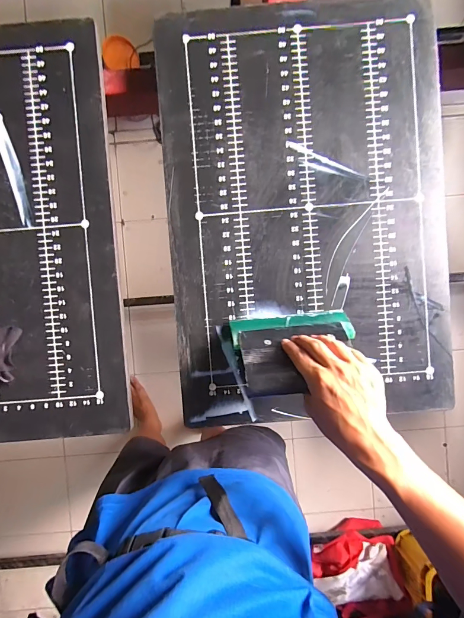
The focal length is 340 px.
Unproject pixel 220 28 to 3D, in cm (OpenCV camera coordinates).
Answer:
(-1.8, -39.6, 51.5)

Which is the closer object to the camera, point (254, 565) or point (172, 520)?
point (254, 565)

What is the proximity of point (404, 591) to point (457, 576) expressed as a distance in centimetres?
119.5

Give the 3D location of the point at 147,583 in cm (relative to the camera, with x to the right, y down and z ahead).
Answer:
(-7.4, 24.3, 27.2)

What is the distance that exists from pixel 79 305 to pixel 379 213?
45.6 cm

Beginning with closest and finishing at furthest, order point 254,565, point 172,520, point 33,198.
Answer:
point 254,565
point 172,520
point 33,198

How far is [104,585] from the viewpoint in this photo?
0.972ft

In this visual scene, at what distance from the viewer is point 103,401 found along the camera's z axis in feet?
1.56

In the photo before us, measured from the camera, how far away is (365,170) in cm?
51.1

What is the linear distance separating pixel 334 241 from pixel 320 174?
0.326ft

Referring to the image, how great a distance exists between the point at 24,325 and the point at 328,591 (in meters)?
1.40

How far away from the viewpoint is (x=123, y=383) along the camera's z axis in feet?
1.56

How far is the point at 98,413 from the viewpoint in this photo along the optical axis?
0.47 meters

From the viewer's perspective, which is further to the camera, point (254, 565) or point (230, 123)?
point (230, 123)

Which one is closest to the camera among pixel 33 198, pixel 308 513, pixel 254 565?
pixel 254 565

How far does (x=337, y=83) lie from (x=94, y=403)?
58.2 cm

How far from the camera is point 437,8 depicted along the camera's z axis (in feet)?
5.45

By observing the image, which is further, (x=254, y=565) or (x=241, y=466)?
(x=241, y=466)

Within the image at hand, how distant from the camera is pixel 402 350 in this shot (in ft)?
1.64

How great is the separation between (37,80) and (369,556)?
166.6 centimetres

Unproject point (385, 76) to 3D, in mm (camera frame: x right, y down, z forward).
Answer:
(218, -329, 521)

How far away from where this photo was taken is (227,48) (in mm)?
513

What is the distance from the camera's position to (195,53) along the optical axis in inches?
20.14
